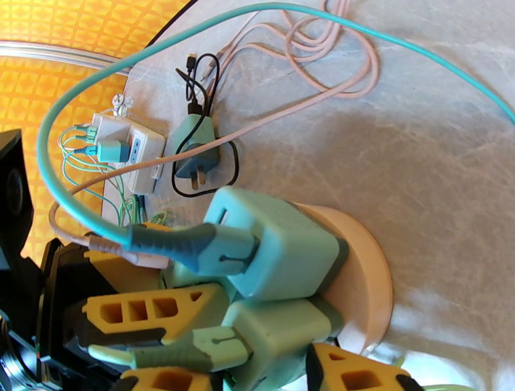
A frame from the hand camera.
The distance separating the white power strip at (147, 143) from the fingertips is 28.6 cm.
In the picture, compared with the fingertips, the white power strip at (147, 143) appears higher.
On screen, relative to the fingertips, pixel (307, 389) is lower.
